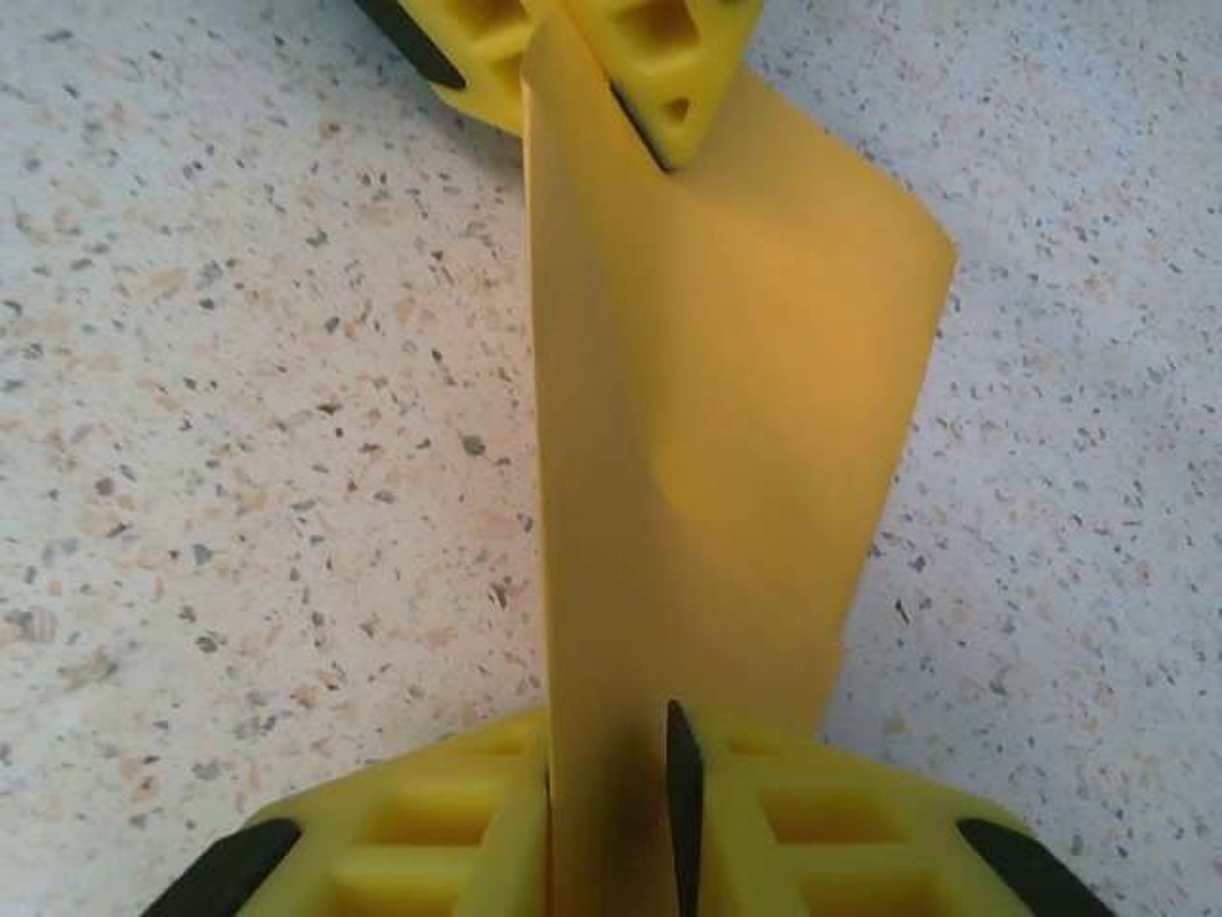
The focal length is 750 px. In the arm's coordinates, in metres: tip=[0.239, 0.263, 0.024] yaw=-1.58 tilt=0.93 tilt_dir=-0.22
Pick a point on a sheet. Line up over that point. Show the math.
Sheet: at (726, 381)
Spot straight below the gripper: (624, 743)
Offset right in the image ≈ 0.022 m
Offset up in the image ≈ 0.063 m
Image right, in the arm's axes = (cos(yaw), sin(yaw)) = (cos(-1.58), sin(-1.58)) = (-0.009, -1.000)
Image up, in the arm's axes = (-sin(yaw), cos(yaw)) = (1.000, -0.009)
Move = offset right * image right + offset up * image up = 0.022 * (-0.009, -1.000) + 0.063 * (1.000, -0.009) = (0.063, -0.023) m
Target = tip + move = (0.239, 0.263) + (0.063, -0.023) = (0.302, 0.240) m
Distance to move = sqrt(0.063^2 + (-0.023)^2) = 0.067 m
Already lined up (within 0.02 m)? 0.067 >= 0.02, so no
